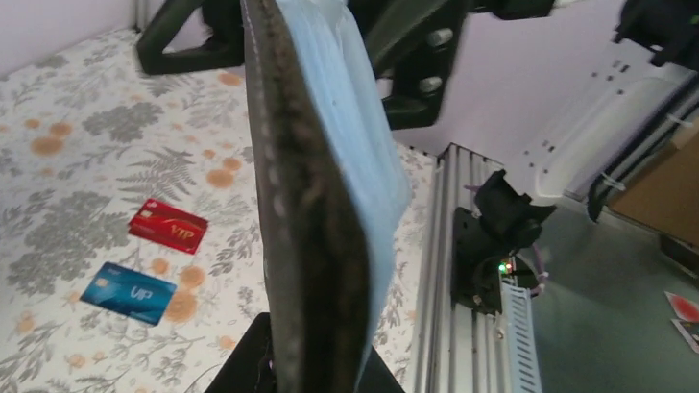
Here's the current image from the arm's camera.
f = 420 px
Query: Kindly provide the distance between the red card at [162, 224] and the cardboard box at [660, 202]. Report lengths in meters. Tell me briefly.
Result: roughly 0.910m
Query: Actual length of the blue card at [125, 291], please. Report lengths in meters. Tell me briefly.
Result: Around 0.083m long.
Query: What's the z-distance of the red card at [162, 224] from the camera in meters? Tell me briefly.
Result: Somewhere near 0.522m.
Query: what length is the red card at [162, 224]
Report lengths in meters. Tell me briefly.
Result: 0.088m.
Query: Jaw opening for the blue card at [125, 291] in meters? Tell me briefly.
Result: It's about 0.048m across.
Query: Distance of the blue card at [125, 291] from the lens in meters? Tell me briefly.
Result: Roughly 0.445m from the viewpoint.
